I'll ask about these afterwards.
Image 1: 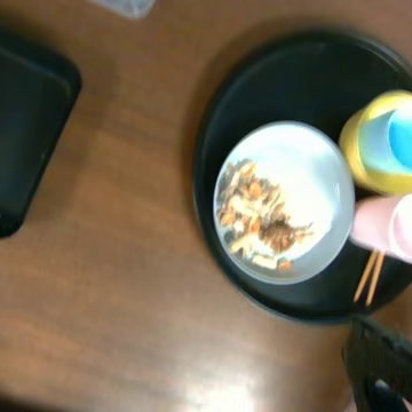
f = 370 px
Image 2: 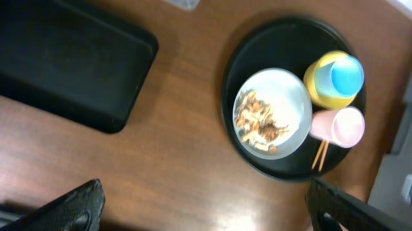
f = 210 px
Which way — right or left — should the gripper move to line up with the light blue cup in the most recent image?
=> Right
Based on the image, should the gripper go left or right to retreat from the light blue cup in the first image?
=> Left
